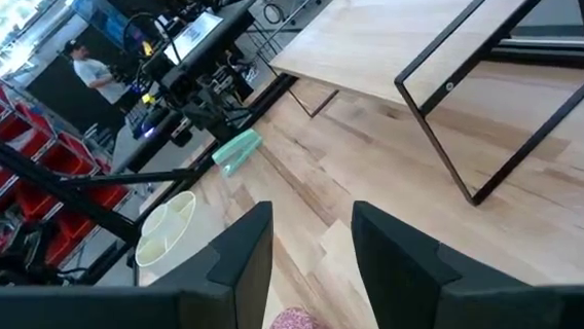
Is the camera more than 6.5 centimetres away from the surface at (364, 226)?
yes
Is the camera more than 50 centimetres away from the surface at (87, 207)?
yes
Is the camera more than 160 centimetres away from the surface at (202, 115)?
no
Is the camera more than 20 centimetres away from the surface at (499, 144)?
yes
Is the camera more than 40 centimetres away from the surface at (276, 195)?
yes
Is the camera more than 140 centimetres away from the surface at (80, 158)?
yes
